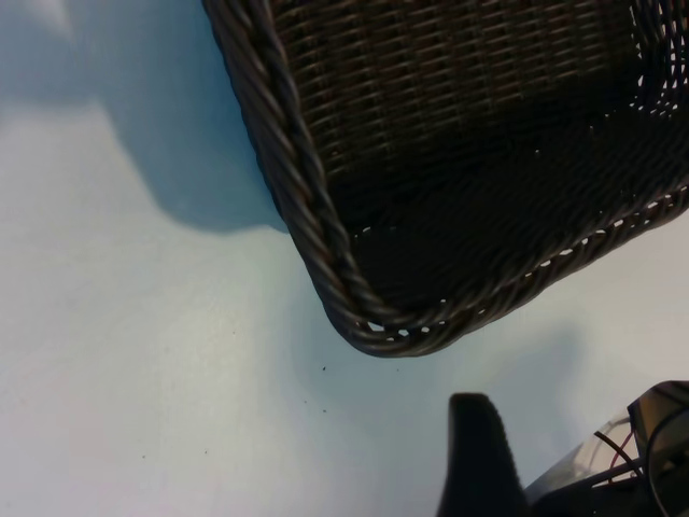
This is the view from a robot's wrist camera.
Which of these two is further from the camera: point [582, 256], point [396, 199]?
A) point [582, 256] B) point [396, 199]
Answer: B
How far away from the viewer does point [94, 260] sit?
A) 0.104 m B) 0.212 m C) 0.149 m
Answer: B
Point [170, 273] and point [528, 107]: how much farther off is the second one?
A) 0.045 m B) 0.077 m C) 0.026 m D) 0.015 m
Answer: A
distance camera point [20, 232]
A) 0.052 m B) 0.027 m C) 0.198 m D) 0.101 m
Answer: C
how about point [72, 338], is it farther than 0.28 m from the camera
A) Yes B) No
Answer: B
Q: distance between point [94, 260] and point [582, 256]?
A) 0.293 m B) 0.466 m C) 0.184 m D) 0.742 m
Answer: C
